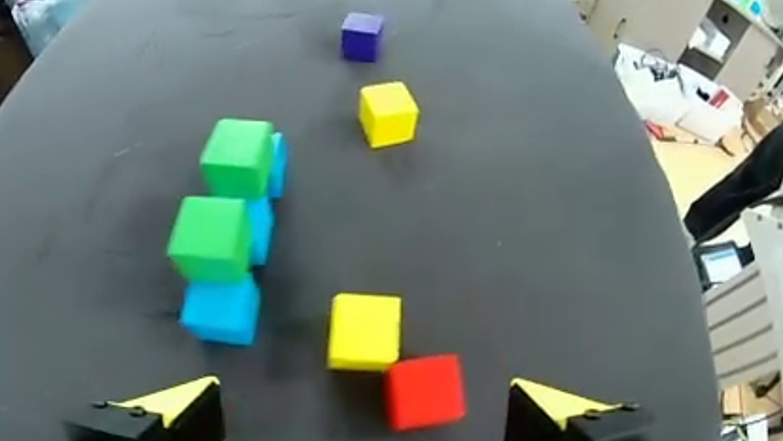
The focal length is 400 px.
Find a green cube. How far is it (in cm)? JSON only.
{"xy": [212, 231], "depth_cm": 16.5}
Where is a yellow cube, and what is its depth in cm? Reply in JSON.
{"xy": [364, 335], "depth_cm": 17.9}
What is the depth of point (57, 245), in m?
0.218
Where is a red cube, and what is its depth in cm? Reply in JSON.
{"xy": [426, 396], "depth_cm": 16.7}
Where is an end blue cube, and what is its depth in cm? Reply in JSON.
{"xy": [220, 315], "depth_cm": 17.8}
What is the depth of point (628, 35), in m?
1.392
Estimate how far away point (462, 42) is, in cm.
34.7
